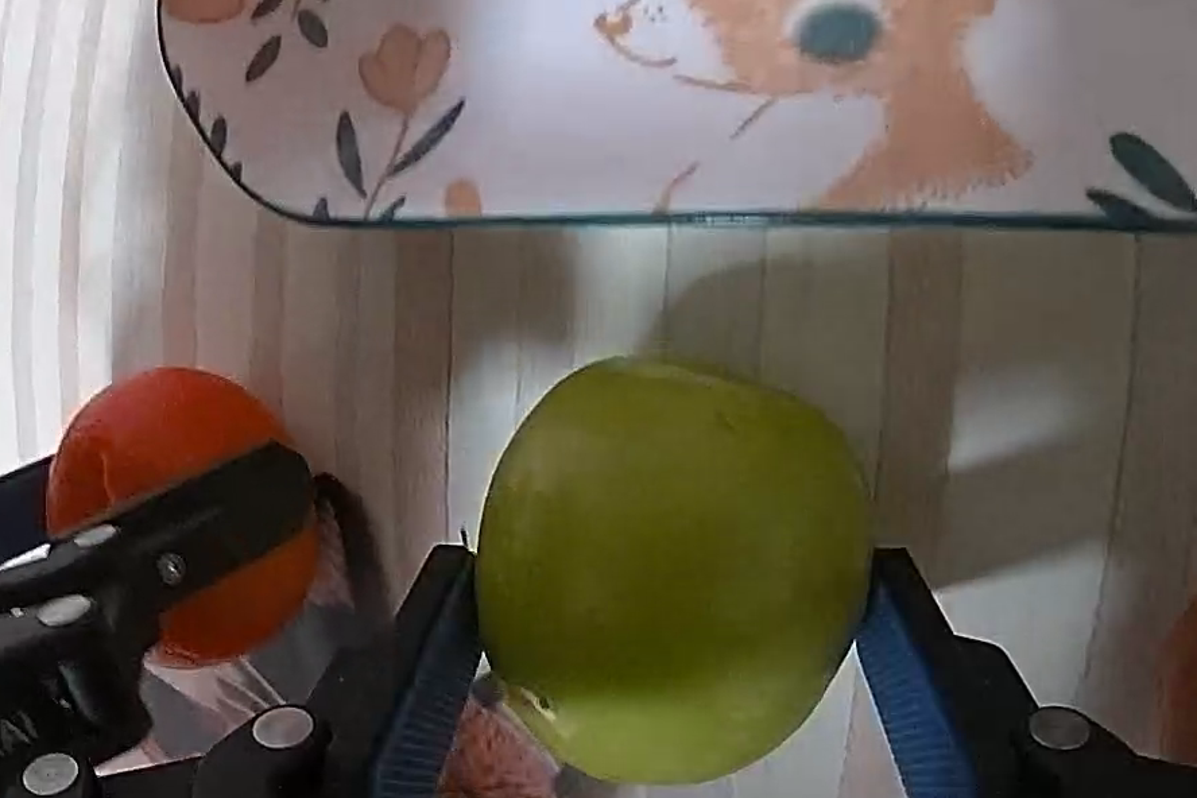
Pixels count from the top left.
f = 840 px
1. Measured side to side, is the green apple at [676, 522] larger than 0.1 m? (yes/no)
no
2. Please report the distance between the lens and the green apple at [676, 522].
roughly 0.095 m
